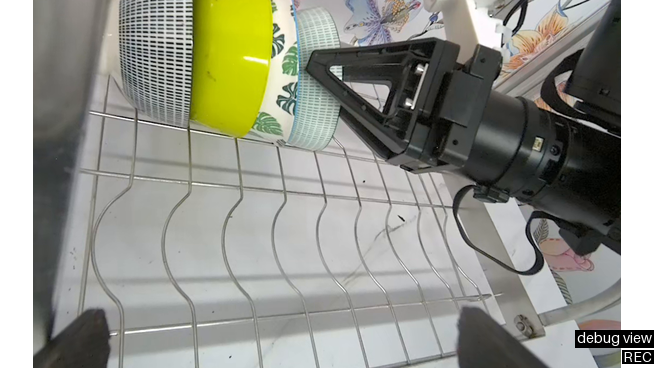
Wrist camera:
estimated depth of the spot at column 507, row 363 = 8.7 centimetres.
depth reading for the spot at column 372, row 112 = 22.3 centimetres.
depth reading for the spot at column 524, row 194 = 23.8 centimetres.
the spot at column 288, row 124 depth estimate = 24.7 centimetres.
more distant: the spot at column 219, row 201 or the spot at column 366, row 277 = The spot at column 366, row 277.
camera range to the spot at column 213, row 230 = 28.1 centimetres.
